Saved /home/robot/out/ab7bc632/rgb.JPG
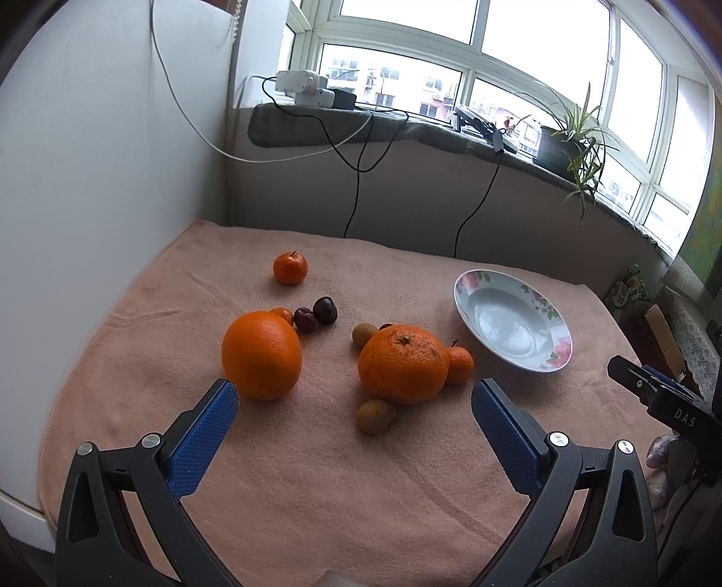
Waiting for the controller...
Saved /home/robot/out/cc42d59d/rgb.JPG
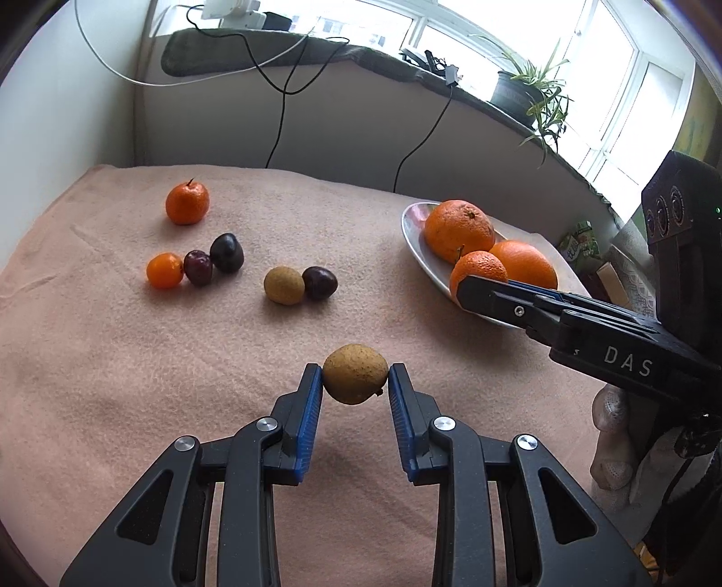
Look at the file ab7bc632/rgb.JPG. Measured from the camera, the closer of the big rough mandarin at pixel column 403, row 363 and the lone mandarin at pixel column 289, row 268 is the big rough mandarin.
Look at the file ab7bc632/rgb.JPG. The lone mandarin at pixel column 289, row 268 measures 42 mm across.
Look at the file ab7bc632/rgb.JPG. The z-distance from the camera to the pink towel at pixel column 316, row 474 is 166 mm.
